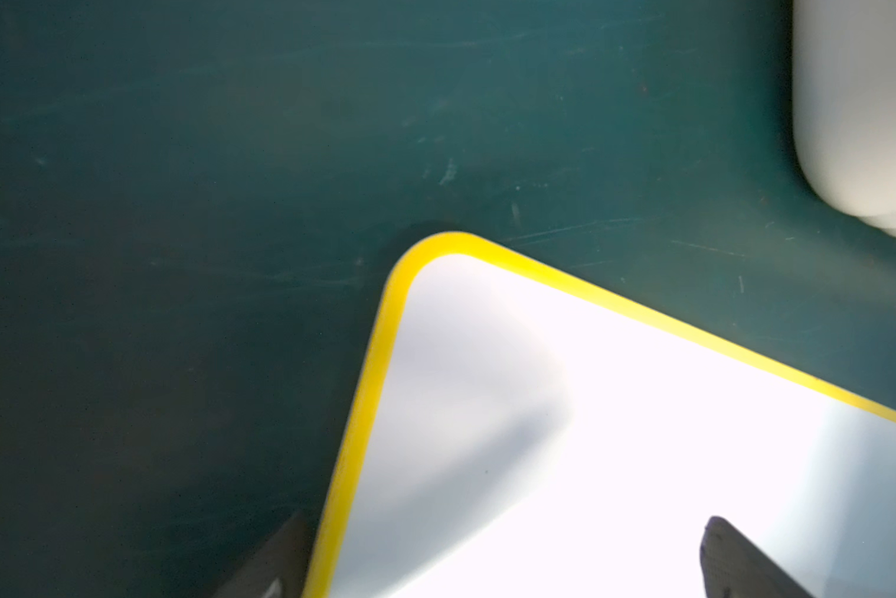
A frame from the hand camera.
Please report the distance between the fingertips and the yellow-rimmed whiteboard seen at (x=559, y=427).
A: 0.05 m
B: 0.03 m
B
